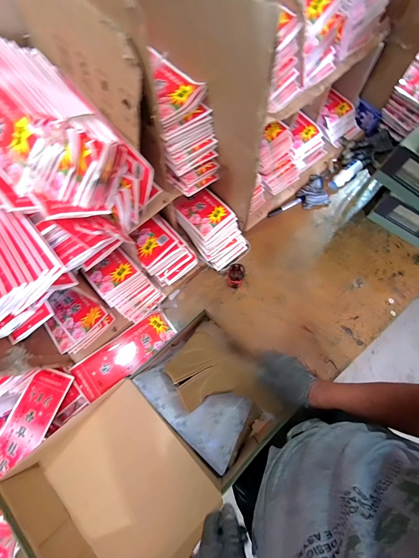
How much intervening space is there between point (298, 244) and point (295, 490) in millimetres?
675

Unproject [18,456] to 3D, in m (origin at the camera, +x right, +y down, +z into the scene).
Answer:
(-0.450, 0.417, 0.618)

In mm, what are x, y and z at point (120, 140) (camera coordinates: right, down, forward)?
(-150, -232, 441)

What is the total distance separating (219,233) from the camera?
773mm

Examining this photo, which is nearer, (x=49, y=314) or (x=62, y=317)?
(x=49, y=314)

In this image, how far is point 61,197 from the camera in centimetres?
44.1

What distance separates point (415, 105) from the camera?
84.4 cm

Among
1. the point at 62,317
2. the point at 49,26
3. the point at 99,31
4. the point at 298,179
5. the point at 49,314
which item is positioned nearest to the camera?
the point at 99,31

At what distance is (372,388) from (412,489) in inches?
10.51

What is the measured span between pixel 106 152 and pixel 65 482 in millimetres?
664

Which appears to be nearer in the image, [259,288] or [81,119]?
[81,119]

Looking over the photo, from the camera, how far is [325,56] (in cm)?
72.8

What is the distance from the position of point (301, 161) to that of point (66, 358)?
3.182 feet

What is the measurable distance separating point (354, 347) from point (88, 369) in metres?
0.762

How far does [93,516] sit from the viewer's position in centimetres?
54.9

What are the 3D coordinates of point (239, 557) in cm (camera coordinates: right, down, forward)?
(4.7, 43.7, 41.2)

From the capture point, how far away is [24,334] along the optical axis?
58.8 centimetres

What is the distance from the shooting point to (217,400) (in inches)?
25.34

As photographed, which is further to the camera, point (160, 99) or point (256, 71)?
point (160, 99)

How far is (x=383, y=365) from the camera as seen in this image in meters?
1.440

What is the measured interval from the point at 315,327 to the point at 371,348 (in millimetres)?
942

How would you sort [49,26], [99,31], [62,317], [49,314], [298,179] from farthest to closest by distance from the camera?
1. [298,179]
2. [62,317]
3. [49,314]
4. [49,26]
5. [99,31]

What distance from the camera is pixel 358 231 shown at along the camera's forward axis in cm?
87.3
